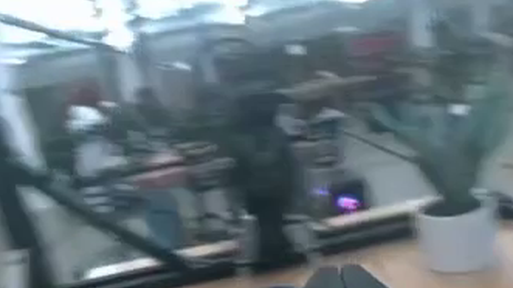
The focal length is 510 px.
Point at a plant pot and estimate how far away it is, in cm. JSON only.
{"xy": [457, 237], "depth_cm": 62.2}
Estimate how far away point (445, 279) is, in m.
0.624
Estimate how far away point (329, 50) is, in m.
3.330
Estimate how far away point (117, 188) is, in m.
2.334
